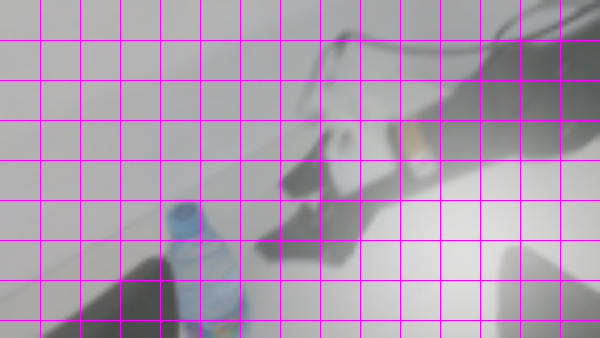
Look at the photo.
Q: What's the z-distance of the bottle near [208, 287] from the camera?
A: 466 mm
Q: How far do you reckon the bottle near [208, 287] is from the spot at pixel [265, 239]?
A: 96 mm
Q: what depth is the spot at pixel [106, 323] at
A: 88 mm
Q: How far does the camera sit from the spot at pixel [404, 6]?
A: 860 mm
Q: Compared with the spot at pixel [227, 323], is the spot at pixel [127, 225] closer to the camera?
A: nope
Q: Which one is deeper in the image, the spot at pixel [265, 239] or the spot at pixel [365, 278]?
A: the spot at pixel [365, 278]
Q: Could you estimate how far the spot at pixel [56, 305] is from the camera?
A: 618 mm
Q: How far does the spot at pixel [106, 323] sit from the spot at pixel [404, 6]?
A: 851 mm
